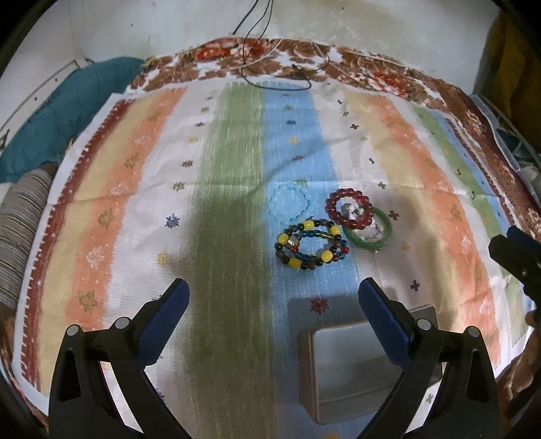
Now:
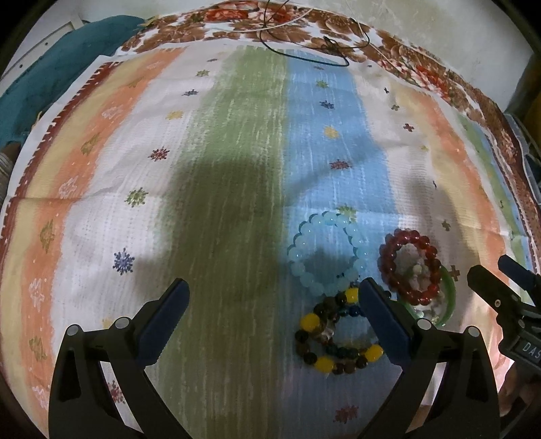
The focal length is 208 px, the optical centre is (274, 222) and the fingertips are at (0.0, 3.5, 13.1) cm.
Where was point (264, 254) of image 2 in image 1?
[255, 207]
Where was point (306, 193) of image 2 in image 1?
[276, 175]
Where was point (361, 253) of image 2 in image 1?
[312, 203]
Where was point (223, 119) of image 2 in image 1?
[224, 140]
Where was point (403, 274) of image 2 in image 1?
[343, 213]
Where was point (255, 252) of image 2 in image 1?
[250, 208]
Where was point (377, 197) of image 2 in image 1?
[322, 172]
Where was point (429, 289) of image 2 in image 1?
[363, 220]
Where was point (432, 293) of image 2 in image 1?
[367, 223]
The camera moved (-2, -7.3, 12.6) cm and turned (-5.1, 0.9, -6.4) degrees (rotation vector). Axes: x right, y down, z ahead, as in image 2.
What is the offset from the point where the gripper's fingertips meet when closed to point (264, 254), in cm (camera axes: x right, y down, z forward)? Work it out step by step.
Same point in image 1: (255, 207)
Lens distortion: small
With the camera's turn undone = (255, 207) rotated by (5.1, -0.9, 6.4) degrees = (254, 186)
Disparity in y = 186 - 254 = -68 px
Pixels from centre = 186 - 222 = -36 px
Depth = (focal length * move down - pixels from centre * move ahead) / disparity = (208 * (-7.3) - (-36) * 12.6) / (-68) = (-1518.4 - (-453.6)) / (-68) = -1064.8 / (-68) = 15.7 cm
Right of the camera = (x - centre x) * depth / focal length = (264 - 274) * 15.7 / 208 = -0.8 cm
Down from the camera = (y - centre y) * depth / focal length = (254 - 222) * 15.7 / 208 = 2.4 cm
Offset = (right, down, depth) - fingertips = (-0.8, 2.4, 15.7) - (0.0, 3.5, 13.1) = (-0.8, -1.1, 2.6) cm
Between the fingers? no
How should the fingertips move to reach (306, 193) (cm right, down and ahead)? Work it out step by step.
Same point in image 1: (276, 175)
Lens distortion: small
With the camera's turn undone = (276, 175) rotated by (5.1, -0.9, 6.4) degrees = (279, 155)
Disparity in y = 155 - 193 = -38 px
Pixels from centre = 155 - 222 = -67 px
Depth = (focal length * move down - pixels from centre * move ahead) / disparity = (208 * (-7.3) - (-67) * 12.6) / (-38) = (-1518.4 - (-844.2)) / (-38) = -674.2 / (-38) = 17.7 cm
Right of the camera = (x - centre x) * depth / focal length = (306 - 274) * 17.7 / 208 = 2.7 cm
Down from the camera = (y - centre y) * depth / focal length = (193 - 222) * 17.7 / 208 = -2.5 cm
Offset = (right, down, depth) - fingertips = (2.7, -2.5, 17.7) - (0.0, 3.5, 13.1) = (2.7, -6.0, 4.6) cm
Between the fingers? no
